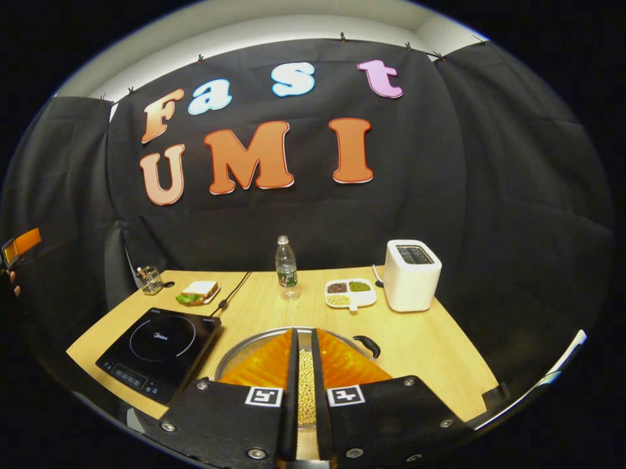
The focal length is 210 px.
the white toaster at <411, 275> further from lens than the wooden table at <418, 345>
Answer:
yes
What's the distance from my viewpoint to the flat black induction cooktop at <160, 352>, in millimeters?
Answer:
293 millimeters, roughly.
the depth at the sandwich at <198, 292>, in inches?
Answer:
Its depth is about 22.4 inches.
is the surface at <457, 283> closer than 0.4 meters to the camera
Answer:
no
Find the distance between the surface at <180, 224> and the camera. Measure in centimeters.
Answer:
Approximately 78.8 centimeters.
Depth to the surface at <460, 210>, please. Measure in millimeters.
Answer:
About 782 millimeters.
